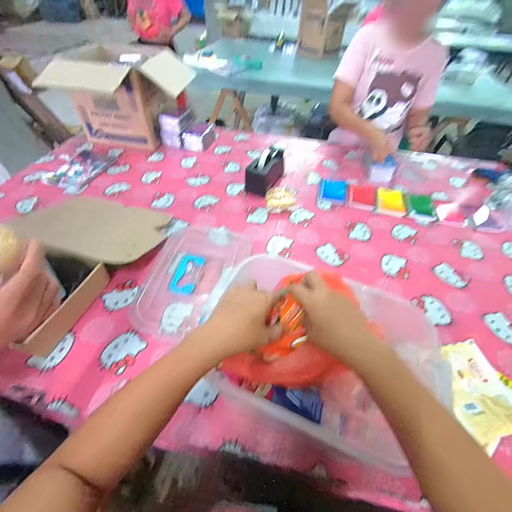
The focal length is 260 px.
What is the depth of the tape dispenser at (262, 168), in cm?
92.4
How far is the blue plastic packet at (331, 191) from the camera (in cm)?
92.9
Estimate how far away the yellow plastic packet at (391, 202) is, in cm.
91.2
